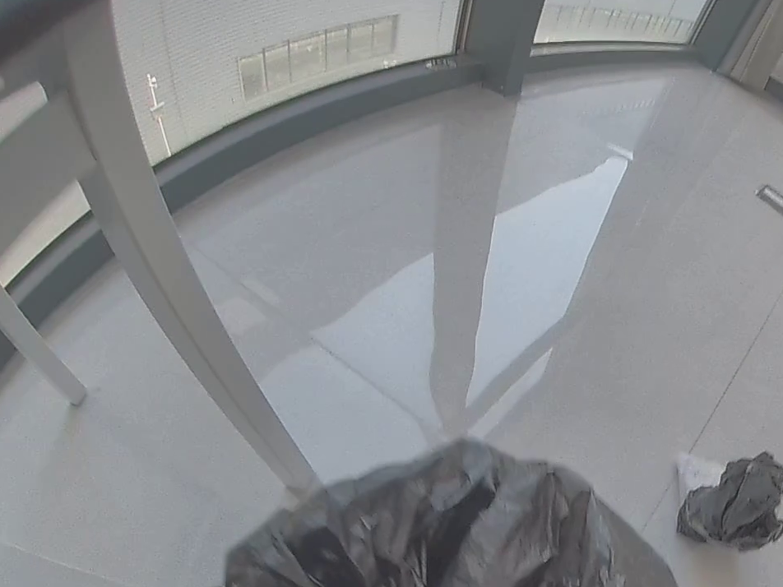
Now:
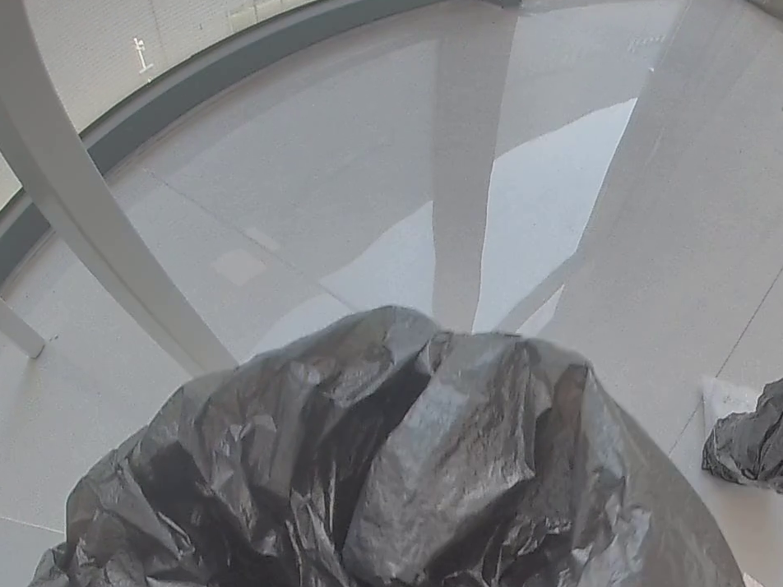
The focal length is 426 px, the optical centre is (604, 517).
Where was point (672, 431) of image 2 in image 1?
[650, 501]
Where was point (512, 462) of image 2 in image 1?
[545, 546]
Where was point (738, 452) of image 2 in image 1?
[706, 519]
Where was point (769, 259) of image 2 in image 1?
[737, 336]
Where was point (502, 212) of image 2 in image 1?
[502, 297]
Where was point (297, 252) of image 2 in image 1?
[320, 325]
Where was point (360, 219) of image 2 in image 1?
[377, 297]
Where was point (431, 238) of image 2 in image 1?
[440, 320]
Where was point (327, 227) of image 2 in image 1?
[347, 303]
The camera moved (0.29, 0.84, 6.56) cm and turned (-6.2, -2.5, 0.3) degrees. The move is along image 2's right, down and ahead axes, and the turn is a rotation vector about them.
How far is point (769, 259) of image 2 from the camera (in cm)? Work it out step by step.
Same point in image 1: (737, 336)
Lens distortion: too large to triangulate
Depth by eye ≈ 52.6 cm
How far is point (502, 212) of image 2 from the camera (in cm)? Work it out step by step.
Same point in image 1: (502, 297)
Lens distortion: too large to triangulate
Depth by eye ≈ 41.5 cm
